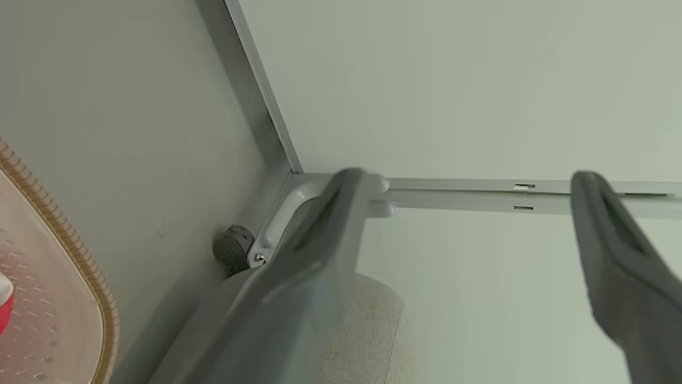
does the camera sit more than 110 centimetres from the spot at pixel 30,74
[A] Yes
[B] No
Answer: [B] No
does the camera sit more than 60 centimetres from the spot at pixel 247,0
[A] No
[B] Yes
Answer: [B] Yes
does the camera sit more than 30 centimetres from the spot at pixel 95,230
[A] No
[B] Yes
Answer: [B] Yes
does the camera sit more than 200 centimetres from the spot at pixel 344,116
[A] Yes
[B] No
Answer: [B] No
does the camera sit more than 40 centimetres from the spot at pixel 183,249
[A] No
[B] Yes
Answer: [B] Yes
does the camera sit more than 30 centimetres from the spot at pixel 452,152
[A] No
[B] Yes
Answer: [B] Yes
